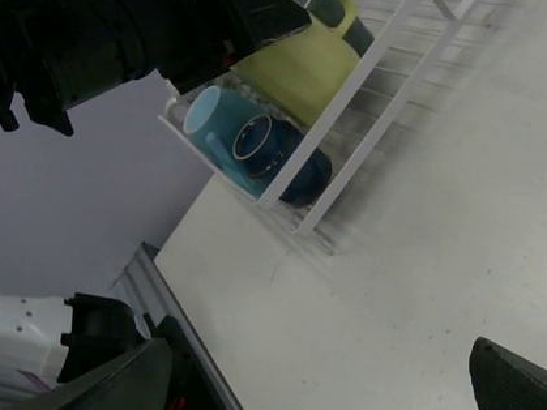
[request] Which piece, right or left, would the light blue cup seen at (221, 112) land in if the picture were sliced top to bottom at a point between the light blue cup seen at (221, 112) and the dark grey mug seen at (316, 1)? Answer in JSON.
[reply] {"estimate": "left"}
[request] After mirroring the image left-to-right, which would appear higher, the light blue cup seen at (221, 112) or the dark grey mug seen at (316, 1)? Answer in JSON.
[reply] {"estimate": "the dark grey mug"}
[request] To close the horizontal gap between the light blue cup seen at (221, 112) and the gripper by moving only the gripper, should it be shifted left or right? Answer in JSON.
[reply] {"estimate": "left"}
